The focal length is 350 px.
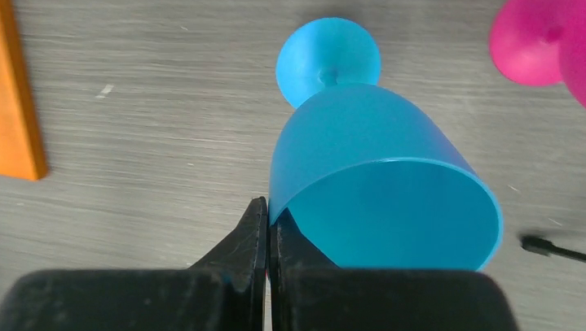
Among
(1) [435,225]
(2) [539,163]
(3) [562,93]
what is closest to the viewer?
(1) [435,225]

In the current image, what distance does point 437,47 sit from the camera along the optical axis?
278 mm

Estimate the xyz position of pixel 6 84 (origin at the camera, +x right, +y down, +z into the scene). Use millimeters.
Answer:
(-296, -83, 346)

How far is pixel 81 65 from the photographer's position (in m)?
0.343

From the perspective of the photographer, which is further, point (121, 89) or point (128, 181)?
point (128, 181)

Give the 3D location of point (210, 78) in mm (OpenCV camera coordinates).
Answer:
(-76, -81, 322)

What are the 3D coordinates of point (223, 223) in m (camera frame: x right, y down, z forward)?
(-0.076, 0.063, 0.382)

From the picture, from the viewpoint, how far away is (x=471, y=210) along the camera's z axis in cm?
13.5

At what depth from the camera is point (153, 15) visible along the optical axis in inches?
12.22

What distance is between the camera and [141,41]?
1.054 ft

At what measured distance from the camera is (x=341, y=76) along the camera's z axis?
0.243 m

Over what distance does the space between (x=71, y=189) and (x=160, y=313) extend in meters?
0.455

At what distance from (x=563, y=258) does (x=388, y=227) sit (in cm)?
26.1

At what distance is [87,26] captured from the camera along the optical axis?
326mm

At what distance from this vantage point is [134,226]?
1.344 ft

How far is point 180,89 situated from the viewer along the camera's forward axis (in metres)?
0.332

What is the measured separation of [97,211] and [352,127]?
1.300 ft

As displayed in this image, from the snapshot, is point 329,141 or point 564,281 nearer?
point 329,141

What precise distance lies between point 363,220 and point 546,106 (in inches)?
8.24

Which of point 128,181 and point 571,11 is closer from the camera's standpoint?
point 571,11

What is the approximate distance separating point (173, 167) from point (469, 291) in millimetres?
363

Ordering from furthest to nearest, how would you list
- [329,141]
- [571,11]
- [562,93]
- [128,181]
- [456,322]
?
[128,181] > [562,93] > [571,11] > [329,141] > [456,322]

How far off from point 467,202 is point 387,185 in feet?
0.138
